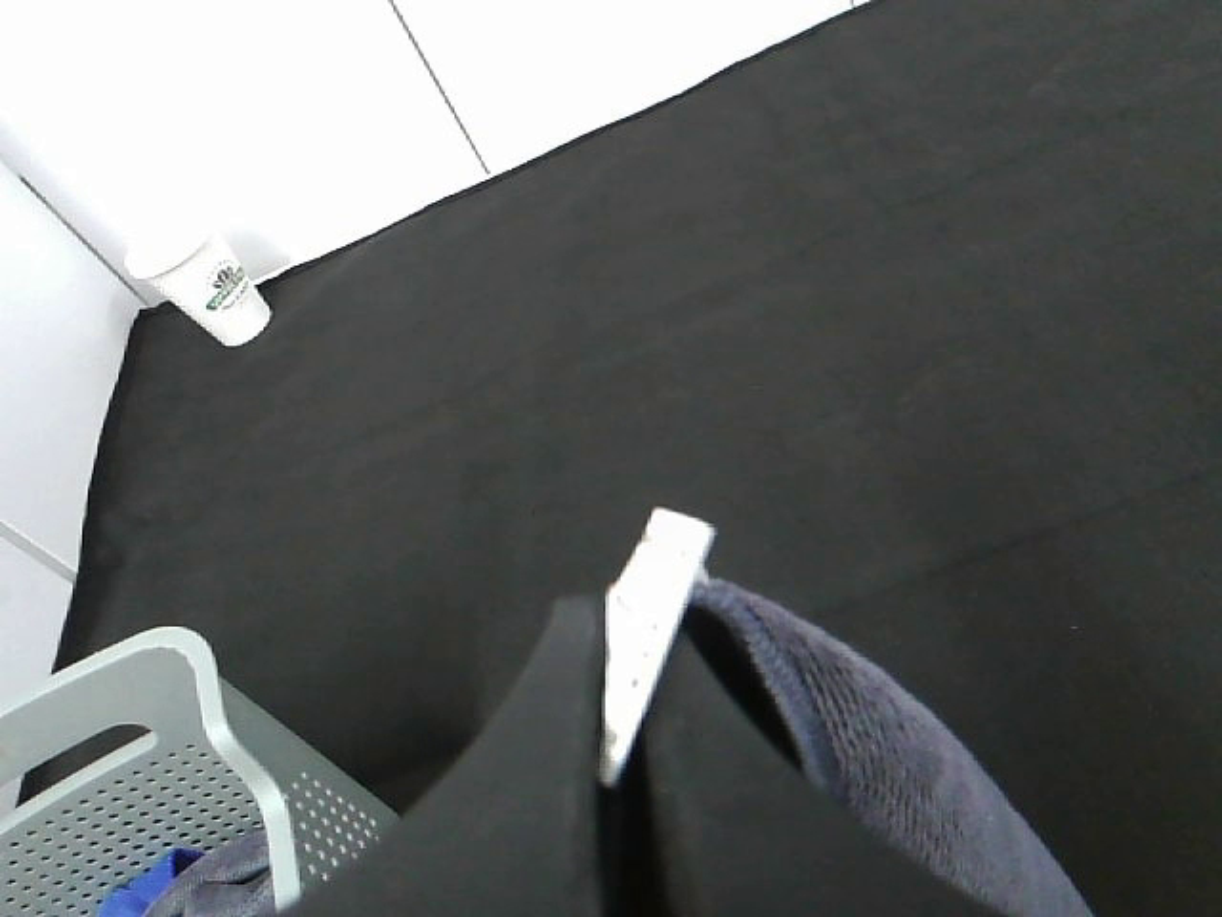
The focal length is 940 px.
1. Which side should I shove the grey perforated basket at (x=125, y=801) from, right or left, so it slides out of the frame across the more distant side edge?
left
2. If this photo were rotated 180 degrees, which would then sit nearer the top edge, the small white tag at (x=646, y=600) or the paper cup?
the small white tag
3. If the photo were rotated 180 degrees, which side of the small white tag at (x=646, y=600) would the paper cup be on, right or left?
right
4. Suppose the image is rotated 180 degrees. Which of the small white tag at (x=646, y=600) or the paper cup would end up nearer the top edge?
the small white tag
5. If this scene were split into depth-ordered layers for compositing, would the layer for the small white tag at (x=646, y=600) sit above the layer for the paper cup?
yes
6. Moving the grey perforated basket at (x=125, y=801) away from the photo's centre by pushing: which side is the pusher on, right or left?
right
